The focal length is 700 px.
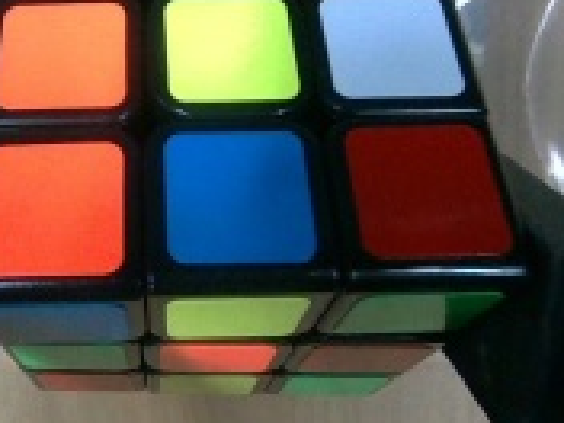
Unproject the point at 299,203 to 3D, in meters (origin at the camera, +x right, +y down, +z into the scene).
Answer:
(0.002, -0.001, 0.078)

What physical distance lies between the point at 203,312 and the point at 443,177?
31 millimetres

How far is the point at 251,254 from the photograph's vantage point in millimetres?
75

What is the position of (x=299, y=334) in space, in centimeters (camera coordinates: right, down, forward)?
(0.2, 1.5, 8.8)

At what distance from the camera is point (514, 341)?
3.30 inches

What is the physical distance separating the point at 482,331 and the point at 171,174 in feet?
0.136

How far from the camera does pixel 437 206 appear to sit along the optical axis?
3.19 inches

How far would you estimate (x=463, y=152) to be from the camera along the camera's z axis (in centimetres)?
8.4

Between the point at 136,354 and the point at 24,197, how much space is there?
0.028 meters

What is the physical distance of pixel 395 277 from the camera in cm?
7.7

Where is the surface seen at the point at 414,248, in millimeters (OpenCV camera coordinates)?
(13, 4, 78)

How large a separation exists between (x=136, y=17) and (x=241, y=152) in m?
0.022

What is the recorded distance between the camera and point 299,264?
7.6 cm

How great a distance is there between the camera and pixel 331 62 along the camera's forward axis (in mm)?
86

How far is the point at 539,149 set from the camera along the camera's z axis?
0.180 metres

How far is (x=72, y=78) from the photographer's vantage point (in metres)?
0.079

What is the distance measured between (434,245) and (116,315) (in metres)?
0.035

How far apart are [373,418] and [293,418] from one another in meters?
0.021
